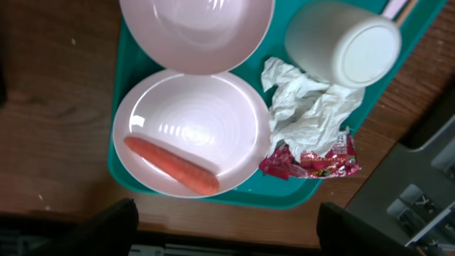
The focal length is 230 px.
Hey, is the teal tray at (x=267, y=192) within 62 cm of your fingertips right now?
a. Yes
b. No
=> a
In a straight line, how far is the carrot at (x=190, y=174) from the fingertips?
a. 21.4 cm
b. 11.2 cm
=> a
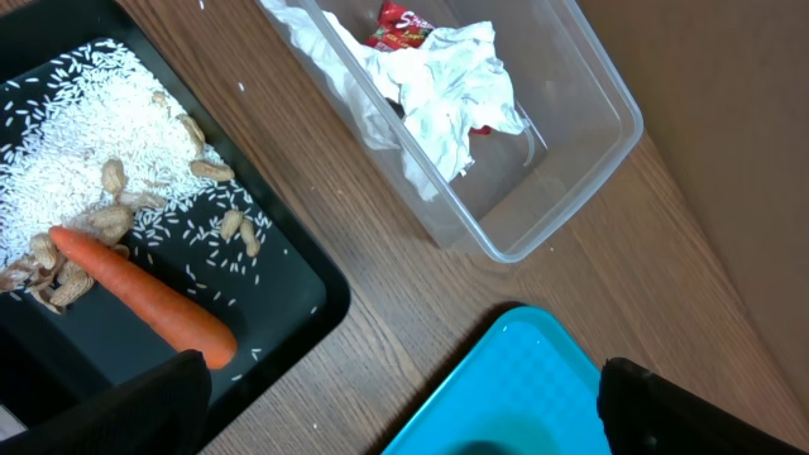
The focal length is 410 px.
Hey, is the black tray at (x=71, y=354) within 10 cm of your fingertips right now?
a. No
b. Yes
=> a
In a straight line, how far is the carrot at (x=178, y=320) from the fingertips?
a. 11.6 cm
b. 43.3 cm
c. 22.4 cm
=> c
